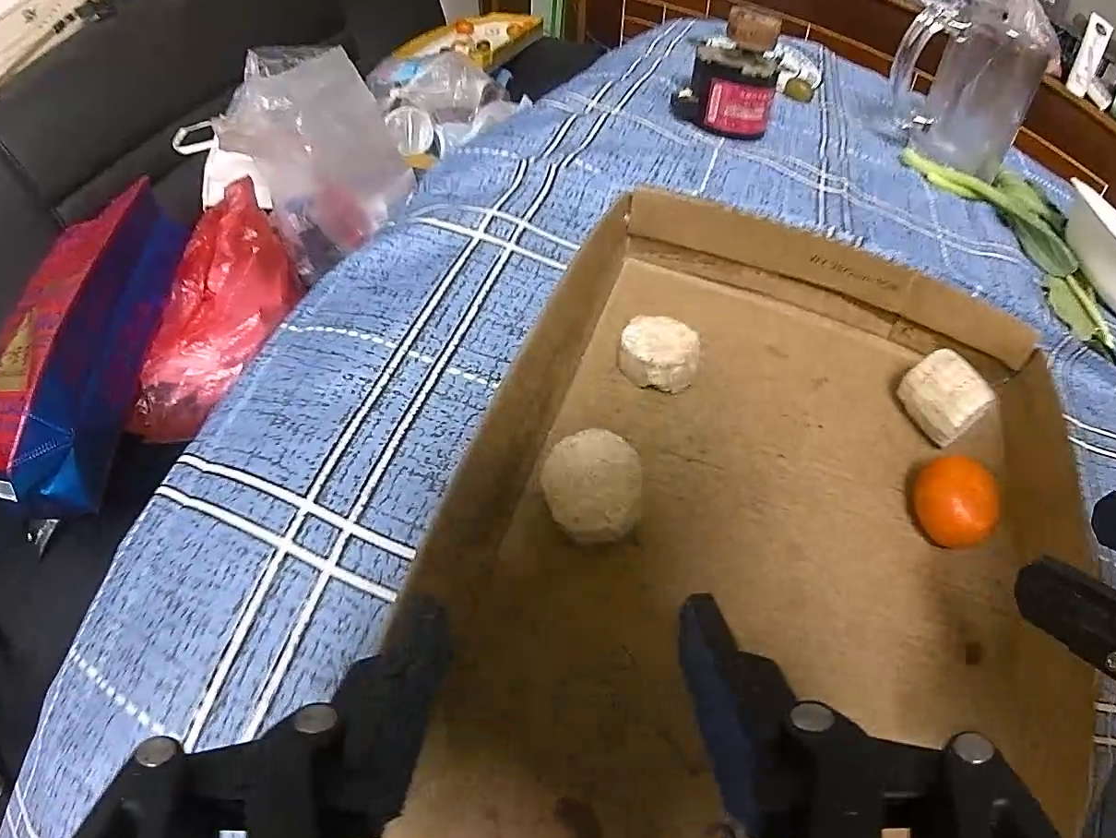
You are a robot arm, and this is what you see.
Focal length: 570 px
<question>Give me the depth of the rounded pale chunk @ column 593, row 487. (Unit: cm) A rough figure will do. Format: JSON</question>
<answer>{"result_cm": 16}</answer>
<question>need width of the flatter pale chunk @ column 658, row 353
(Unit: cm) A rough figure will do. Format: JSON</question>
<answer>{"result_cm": 3}</answer>
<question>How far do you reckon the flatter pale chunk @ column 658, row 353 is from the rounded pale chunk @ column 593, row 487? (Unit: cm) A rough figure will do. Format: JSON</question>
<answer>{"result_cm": 6}</answer>
